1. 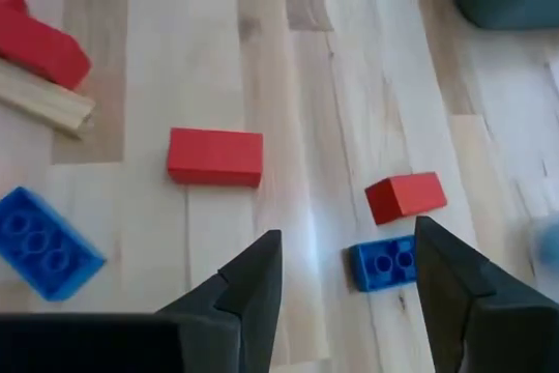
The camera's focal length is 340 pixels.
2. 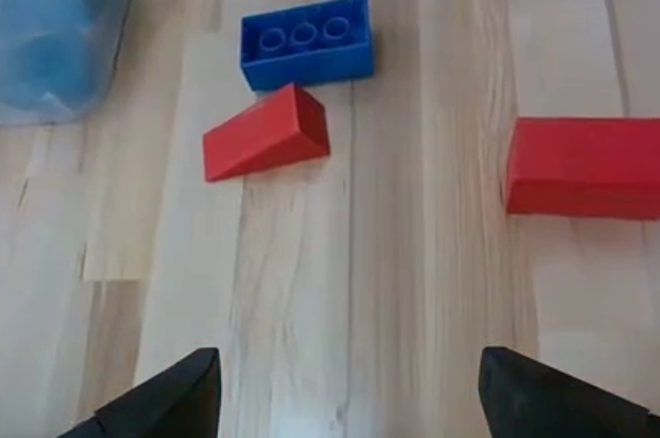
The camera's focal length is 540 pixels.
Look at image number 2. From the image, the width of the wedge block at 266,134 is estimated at 3 cm.
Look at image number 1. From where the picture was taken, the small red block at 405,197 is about 24 cm away.
